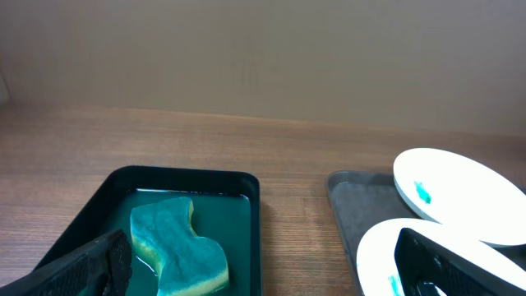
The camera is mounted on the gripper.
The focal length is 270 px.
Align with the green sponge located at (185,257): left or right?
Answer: Left for the green sponge located at (185,257).
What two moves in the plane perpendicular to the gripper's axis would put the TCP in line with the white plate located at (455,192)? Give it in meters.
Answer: To line the gripper up with the white plate located at (455,192) in its own frame, it should move 0.299 m right and 0.171 m down.
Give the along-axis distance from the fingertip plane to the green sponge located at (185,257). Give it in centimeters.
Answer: Around 10.5 cm to go.
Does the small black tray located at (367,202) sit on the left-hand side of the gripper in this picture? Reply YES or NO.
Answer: NO
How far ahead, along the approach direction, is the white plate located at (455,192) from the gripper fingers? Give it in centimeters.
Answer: 27.1 cm in the pointing direction.
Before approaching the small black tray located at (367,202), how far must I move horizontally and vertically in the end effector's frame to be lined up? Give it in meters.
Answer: It's 0.149 m right and 0.165 m down in the gripper's frame.
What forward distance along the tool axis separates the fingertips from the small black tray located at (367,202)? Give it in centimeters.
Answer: That'd be 23.9 cm.
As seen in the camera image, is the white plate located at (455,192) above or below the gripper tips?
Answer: The white plate located at (455,192) appears above the gripper tips in the camera image.
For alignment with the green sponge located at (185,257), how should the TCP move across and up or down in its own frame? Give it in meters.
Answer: To center the green sponge located at (185,257) on the tool axis, the gripper moves 0.072 m left and 0.126 m down.
